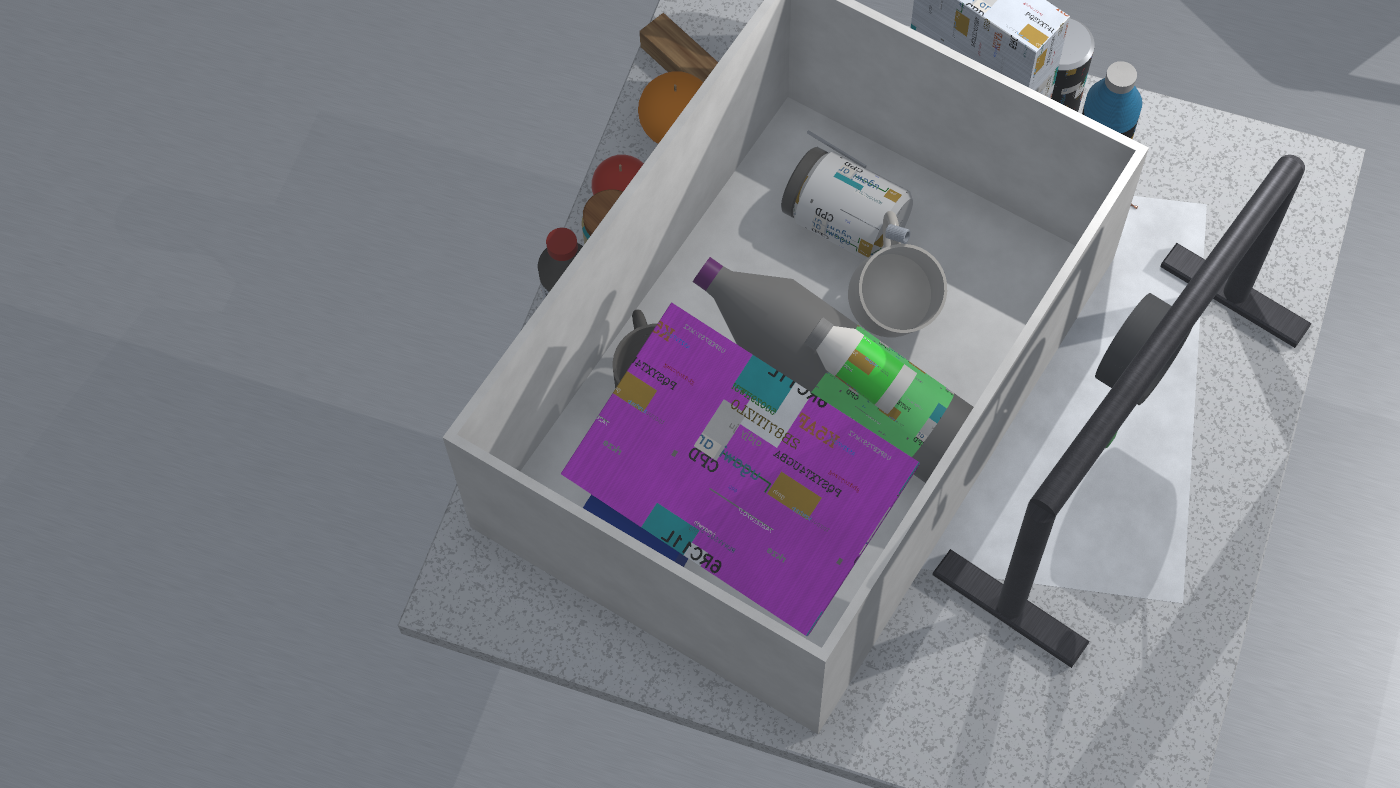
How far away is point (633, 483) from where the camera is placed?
2.048 m

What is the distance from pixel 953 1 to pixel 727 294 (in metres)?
0.369

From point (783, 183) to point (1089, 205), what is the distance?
32.7 cm

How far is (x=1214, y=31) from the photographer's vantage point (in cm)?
314.8

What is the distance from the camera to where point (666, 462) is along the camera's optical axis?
2.046 metres

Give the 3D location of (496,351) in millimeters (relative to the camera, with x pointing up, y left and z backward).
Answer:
(57, 274, -2954)

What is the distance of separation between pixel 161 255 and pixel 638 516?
1.234 meters

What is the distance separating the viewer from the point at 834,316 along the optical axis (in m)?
2.120

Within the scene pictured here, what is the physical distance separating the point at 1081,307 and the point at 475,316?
100.8 cm

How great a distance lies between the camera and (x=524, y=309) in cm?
298.0

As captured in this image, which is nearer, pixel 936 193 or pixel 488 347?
pixel 936 193

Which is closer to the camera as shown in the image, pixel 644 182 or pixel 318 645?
pixel 644 182

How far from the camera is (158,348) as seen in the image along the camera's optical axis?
296.6 cm

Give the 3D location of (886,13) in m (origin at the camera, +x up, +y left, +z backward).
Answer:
(0.550, -0.269, -3.172)

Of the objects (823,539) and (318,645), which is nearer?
(823,539)

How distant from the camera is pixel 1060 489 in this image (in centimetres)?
188.3

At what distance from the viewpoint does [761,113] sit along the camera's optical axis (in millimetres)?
2317
